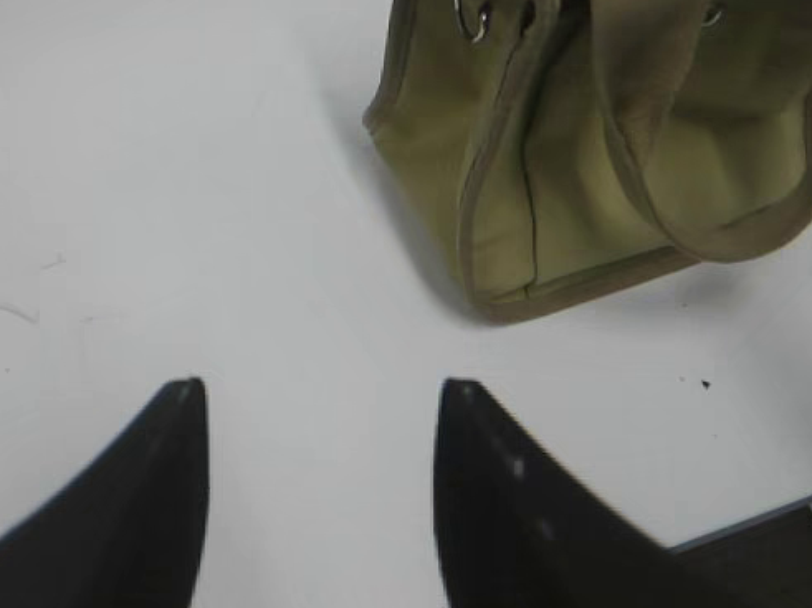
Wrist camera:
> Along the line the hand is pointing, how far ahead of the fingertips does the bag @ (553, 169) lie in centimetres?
26.6 cm
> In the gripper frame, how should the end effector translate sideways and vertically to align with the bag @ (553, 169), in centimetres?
11.2 cm right, 3.7 cm down
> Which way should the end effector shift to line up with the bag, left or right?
Right
